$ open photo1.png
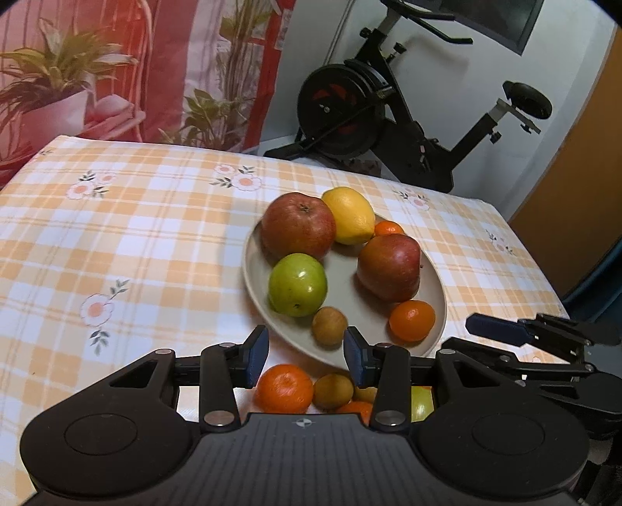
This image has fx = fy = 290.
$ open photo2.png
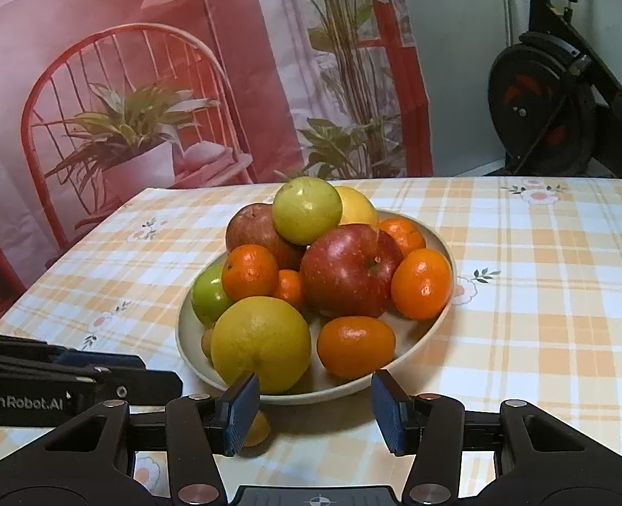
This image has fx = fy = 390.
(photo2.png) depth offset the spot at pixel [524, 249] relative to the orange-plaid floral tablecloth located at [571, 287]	47 millimeters
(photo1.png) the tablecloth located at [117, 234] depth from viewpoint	241 millimeters
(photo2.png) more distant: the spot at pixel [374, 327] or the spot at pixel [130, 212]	The spot at pixel [130, 212]
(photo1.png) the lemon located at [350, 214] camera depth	270 millimeters
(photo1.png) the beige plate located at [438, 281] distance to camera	276 millimeters
